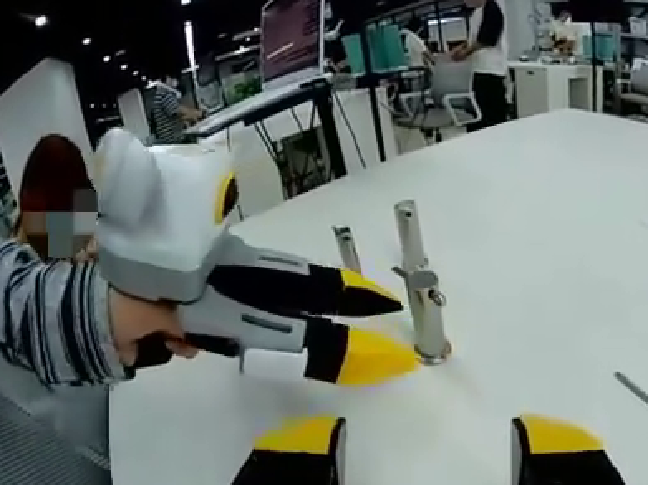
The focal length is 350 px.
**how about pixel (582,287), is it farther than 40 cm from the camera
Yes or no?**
no

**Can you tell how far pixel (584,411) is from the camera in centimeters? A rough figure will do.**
14 cm

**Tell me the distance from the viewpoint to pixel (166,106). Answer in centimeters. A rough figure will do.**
301 cm

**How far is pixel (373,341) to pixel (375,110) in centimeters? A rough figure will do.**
183 cm

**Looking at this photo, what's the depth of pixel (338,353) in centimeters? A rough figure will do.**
17 cm

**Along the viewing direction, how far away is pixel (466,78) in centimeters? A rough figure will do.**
238 cm

